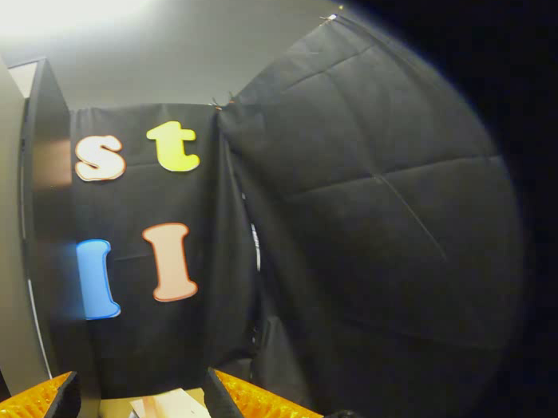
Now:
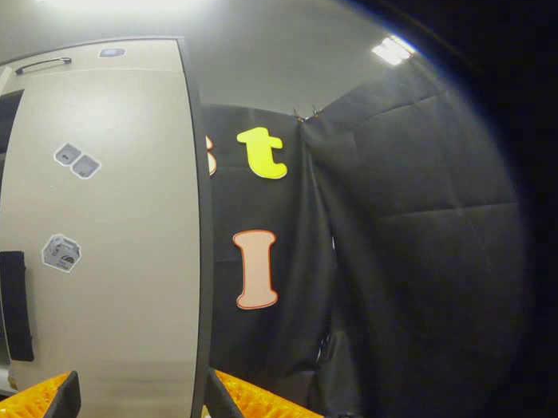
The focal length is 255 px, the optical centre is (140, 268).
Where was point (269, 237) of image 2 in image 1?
[181, 229]
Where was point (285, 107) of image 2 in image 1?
[205, 97]
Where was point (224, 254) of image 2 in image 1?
[135, 250]
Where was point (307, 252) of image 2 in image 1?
[226, 240]
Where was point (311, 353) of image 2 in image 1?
[244, 341]
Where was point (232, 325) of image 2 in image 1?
[154, 317]
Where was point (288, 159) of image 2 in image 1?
[202, 149]
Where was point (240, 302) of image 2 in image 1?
[157, 295]
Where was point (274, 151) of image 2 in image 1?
[185, 143]
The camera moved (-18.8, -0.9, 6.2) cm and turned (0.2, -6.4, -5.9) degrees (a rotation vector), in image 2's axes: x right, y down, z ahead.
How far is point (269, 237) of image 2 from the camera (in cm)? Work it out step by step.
Match in image 1: (181, 229)
Lens distortion: too large to triangulate
Depth: about 79.9 cm
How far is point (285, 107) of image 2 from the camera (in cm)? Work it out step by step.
Match in image 1: (205, 97)
Lens distortion: too large to triangulate
Depth: about 81.8 cm
